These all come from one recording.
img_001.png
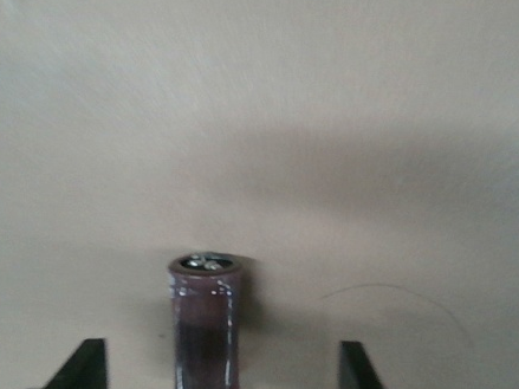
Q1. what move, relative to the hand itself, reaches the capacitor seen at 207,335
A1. 0.6 centimetres left; 0.8 centimetres up; 1.2 centimetres forward

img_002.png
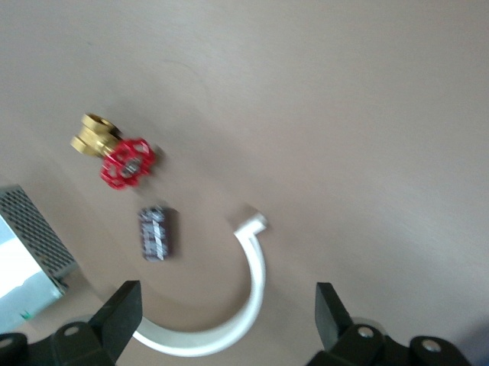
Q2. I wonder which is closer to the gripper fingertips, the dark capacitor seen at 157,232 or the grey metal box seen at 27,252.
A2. the dark capacitor

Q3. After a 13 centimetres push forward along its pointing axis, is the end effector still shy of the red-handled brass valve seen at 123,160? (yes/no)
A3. no

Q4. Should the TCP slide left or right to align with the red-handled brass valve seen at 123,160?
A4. left

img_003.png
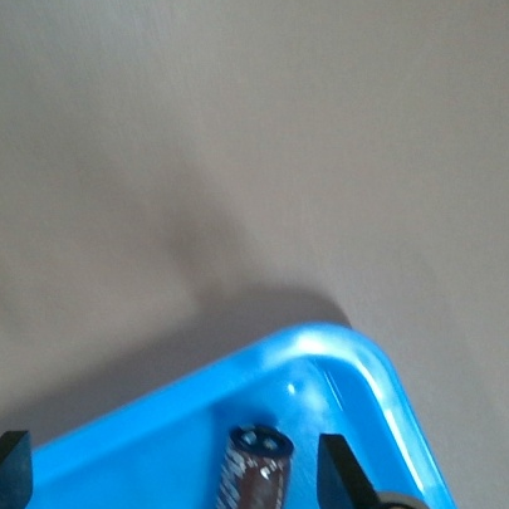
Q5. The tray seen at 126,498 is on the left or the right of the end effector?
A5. left

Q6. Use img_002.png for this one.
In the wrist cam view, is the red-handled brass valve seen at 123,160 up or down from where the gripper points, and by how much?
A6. 7.6 centimetres up

